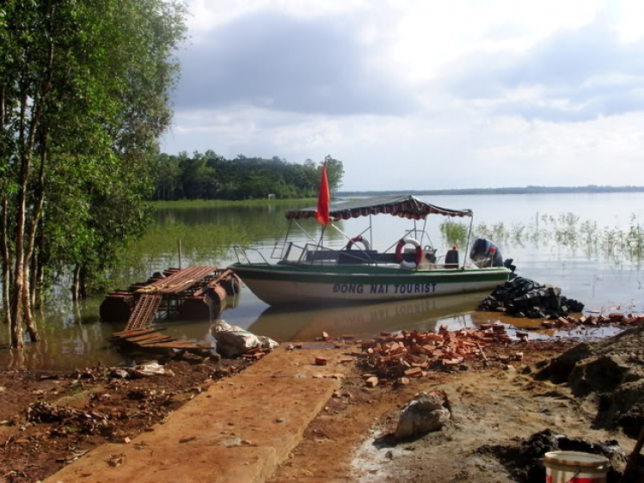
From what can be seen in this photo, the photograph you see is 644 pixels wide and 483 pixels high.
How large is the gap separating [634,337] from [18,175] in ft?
31.9

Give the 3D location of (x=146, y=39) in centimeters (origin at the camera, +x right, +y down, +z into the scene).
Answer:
(-444, -511, 1622)

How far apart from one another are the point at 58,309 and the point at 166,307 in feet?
9.88

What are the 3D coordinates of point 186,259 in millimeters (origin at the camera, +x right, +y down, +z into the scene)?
(-5127, 666, 24153)

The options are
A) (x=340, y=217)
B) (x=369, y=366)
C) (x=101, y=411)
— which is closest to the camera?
(x=101, y=411)

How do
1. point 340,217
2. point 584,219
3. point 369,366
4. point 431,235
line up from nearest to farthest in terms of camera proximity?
point 369,366 < point 340,217 < point 431,235 < point 584,219

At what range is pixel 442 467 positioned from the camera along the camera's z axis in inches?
194

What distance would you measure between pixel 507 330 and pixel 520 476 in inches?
357

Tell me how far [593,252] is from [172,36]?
19672mm

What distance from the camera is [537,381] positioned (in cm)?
762

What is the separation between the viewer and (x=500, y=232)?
34069mm

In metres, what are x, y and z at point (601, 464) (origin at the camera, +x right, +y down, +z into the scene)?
(1.49, 1.19, 3.41)

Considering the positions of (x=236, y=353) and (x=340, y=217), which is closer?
(x=236, y=353)

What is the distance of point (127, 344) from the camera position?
1156 centimetres

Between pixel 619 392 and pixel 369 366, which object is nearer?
pixel 619 392

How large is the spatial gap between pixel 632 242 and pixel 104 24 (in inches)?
991

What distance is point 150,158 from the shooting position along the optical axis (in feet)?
58.4

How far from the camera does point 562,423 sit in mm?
5810

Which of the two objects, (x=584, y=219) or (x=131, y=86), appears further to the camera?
(x=584, y=219)

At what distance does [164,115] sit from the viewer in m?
17.9

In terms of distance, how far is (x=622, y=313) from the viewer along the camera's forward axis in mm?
14825

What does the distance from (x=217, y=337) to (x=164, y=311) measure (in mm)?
5008

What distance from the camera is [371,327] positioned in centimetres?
1424
